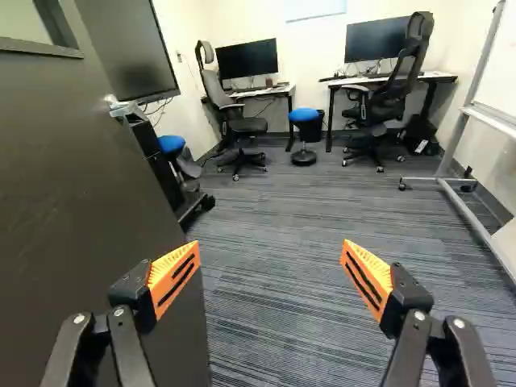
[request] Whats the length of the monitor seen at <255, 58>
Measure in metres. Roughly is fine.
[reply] 0.8 meters
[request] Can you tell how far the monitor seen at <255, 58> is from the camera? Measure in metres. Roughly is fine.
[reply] 2.4 meters
